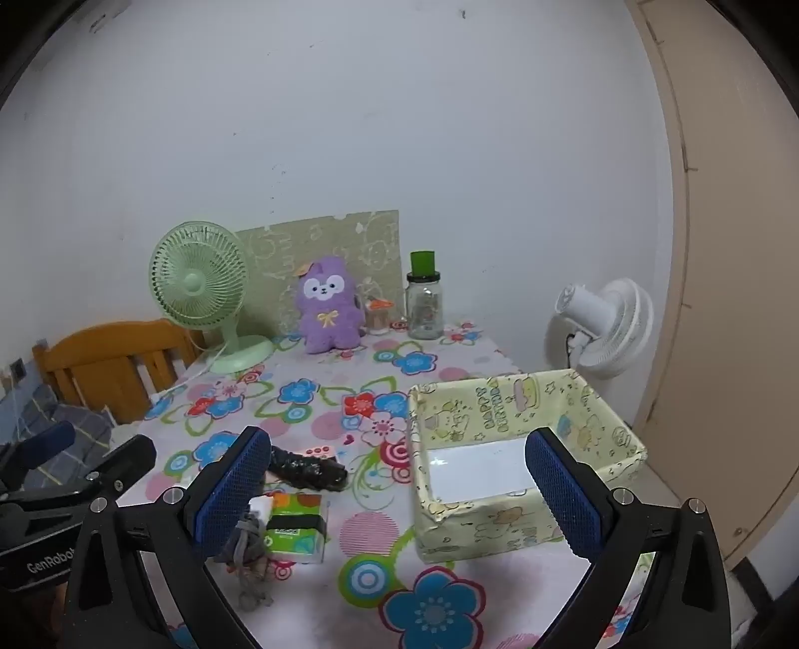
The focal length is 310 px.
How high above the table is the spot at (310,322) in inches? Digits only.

2.5

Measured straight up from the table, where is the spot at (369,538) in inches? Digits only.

0.0

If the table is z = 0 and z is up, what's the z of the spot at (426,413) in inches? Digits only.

2.7

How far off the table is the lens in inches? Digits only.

10.5

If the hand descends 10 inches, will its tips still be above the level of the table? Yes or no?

No

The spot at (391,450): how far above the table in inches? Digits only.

0.0

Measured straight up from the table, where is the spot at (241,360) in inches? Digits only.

0.6

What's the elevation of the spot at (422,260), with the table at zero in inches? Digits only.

6.7

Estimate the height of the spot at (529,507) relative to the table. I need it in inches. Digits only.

3.4

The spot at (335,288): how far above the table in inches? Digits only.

4.8

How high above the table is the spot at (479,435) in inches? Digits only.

1.2

